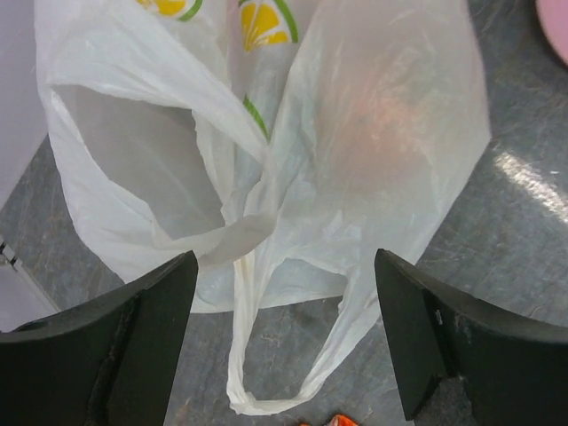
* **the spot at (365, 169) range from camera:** 251 millimetres
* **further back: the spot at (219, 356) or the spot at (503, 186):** The spot at (219, 356)
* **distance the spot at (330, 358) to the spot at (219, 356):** 178 millimetres
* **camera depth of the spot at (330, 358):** 268 millimetres
